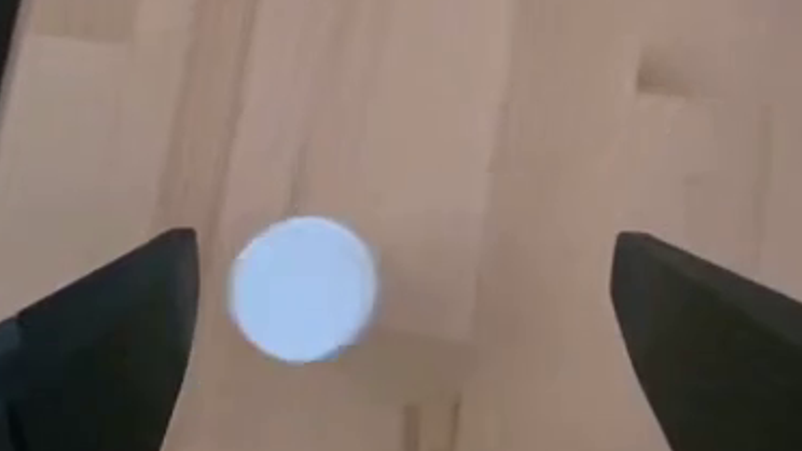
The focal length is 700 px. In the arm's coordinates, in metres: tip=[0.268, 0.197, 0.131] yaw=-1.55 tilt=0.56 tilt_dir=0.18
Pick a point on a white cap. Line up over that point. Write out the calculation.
White cap: pixel (302, 279)
Where the gripper would land: (410, 275)
Offset right in the picture ≈ -0.028 m
Offset up in the picture ≈ -0.001 m
Picture right, in the arm's axes = (cos(yaw), sin(yaw)) = (cos(-1.55), sin(-1.55)) = (0.021, -1.000)
Picture up, in the arm's axes = (-sin(yaw), cos(yaw)) = (1.000, 0.021)
Move = offset right * picture right + offset up * picture up = -0.028 * (0.021, -1.000) + (-0.001) * (1.000, 0.021) = (-0.002, 0.028) m
Target = tip + move = (0.268, 0.197) + (-0.002, 0.028) = (0.266, 0.225) m
Distance to move = sqrt((-0.002)^2 + 0.028^2) = 0.028 m
Already lined up (within 0.02 m)? 0.028 >= 0.02, so no
